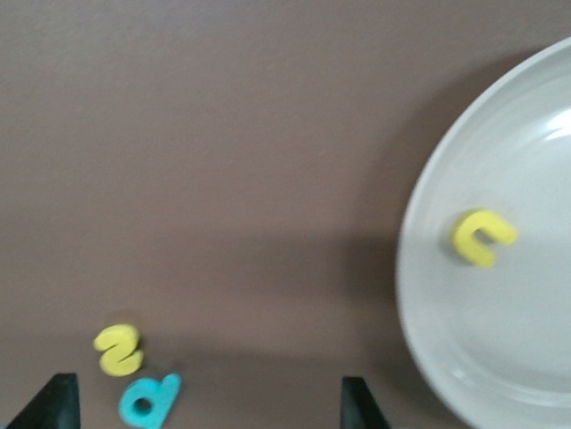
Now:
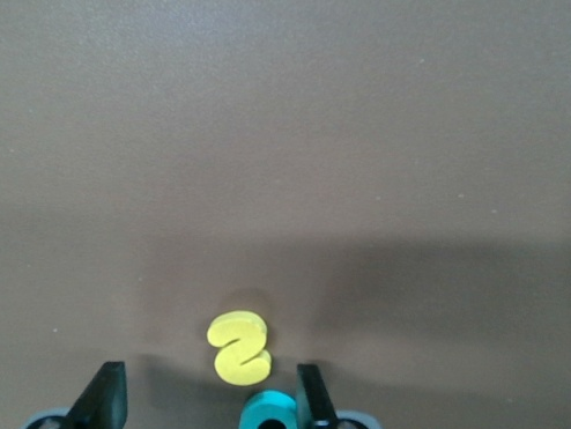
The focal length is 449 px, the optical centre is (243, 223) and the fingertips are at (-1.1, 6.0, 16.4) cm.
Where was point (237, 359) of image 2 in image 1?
[116, 358]
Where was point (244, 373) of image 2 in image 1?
[121, 368]
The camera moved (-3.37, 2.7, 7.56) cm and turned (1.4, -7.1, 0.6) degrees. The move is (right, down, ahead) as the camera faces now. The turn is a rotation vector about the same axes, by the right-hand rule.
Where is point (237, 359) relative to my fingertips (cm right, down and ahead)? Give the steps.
Match in image 1: (116, 358)
Lens distortion: small
Corrected for the turn = (116, 358) rotated by (-1.4, 7.1, -0.6) degrees = (175, 367)
Shift in x = 175 - 237 = -62 px
Pixels from centre = 175 - 243 = -68 px
Depth = (focal length * move right - pixels from centre * move ahead) / shift = (449 * (-3.37) - (-68) * 7.56) / (-62) = (-1513.13 - (-514.08)) / (-62) = -999.05 / (-62) = 16.1 cm
Right of the camera = (x - centre x) * depth / focal length = (237 - 243) * 16.1 / 449 = -0.2 cm
Down from the camera = (y - centre y) * depth / focal length = (359 - 223) * 16.1 / 449 = 4.9 cm
From the fingertips = (right, down, depth) - fingertips = (-0.2, 4.9, 16.1) - (-1.1, 6.0, 16.4) = (0.9, -1.1, -0.3) cm
Would the fingertips close on that exact spot? maybe
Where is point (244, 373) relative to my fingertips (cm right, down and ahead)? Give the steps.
Match in image 1: (121, 368)
Lens distortion: small
Corrected for the turn = (121, 368) rotated by (-1.4, 7.1, -0.6) degrees = (180, 377)
Shift in x = 180 - 244 = -64 px
Pixels from centre = 180 - 243 = -63 px
Depth = (focal length * move right - pixels from centre * move ahead) / shift = (449 * (-3.37) - (-63) * 7.56) / (-64) = (-1513.13 - (-476.28)) / (-64) = -1036.85 / (-64) = 16.2 cm
Right of the camera = (x - centre x) * depth / focal length = (244 - 243) * 16.2 / 449 = 0.0 cm
Down from the camera = (y - centre y) * depth / focal length = (373 - 223) * 16.2 / 449 = 5.4 cm
From the fingertips = (right, down, depth) - fingertips = (0.0, 5.4, 16.2) - (-1.1, 6.0, 16.4) = (1.1, -0.6, -0.2) cm
Would the fingertips close on that exact spot? yes
